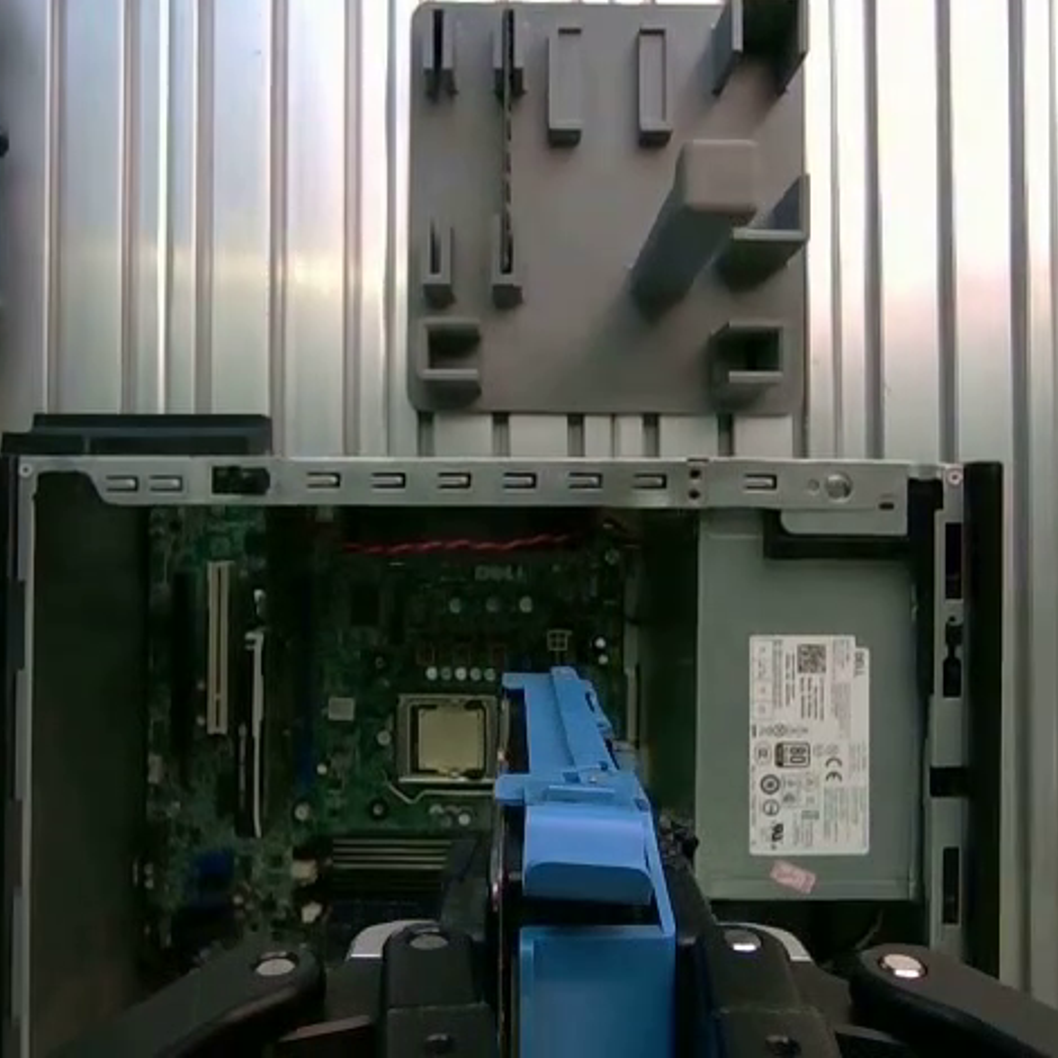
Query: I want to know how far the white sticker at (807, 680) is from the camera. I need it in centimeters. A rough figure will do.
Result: 31 cm.
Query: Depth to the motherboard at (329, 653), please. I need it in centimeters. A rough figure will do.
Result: 45 cm.
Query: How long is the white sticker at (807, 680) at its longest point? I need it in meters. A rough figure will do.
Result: 0.08 m.
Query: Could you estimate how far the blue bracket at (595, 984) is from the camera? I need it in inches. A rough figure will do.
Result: 5 in.
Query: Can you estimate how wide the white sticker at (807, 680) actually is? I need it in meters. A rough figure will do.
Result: 0.04 m.
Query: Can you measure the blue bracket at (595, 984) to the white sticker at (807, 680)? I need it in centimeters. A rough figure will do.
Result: 22 cm.
